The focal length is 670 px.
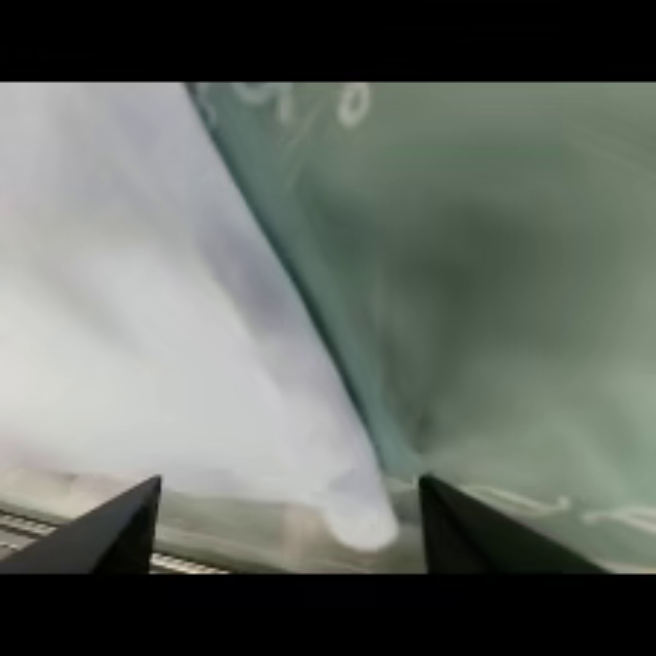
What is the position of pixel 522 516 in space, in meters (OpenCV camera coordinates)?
(0.071, 0.045, 0.199)

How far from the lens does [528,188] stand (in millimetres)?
122

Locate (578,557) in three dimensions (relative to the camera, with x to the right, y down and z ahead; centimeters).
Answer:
(6.1, 4.0, 14.0)

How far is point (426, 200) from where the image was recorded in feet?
0.43

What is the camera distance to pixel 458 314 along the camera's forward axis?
0.494 feet

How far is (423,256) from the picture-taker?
142 millimetres

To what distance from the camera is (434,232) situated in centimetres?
13.7

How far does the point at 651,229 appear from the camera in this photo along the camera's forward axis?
119mm

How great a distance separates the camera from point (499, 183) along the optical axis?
0.406 feet

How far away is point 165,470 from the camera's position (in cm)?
26.3

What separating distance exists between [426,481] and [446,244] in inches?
3.15

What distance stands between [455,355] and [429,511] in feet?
0.17

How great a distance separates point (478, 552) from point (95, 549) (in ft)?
0.28

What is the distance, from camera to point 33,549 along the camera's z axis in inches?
5.56

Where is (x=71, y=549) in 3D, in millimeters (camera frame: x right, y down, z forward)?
(-45, 39, 141)
